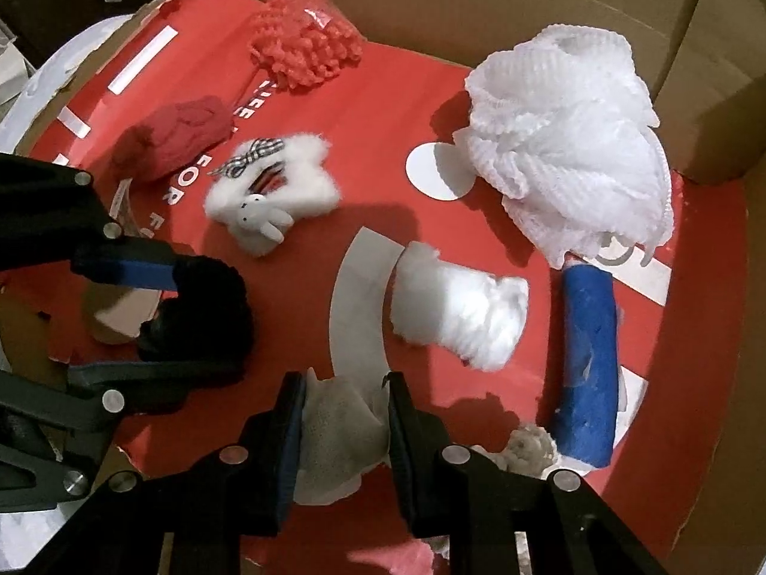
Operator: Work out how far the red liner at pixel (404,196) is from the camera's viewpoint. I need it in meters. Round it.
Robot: 0.15 m
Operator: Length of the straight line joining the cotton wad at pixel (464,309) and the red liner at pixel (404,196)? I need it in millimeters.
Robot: 61 mm
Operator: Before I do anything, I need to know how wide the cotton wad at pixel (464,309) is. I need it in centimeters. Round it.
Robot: 3 cm
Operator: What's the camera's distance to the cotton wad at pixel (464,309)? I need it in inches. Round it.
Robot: 4 in
